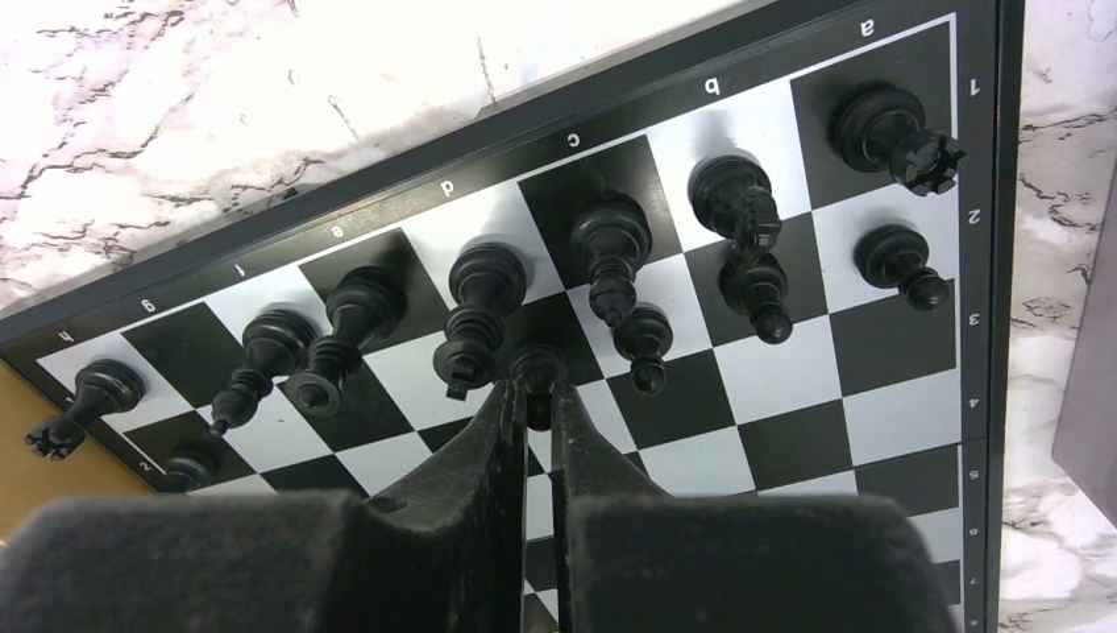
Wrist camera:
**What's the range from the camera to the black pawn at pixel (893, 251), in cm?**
13.5

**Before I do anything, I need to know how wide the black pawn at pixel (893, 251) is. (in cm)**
1.4

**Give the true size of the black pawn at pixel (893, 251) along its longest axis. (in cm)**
2.3

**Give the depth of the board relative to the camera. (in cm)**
17.1

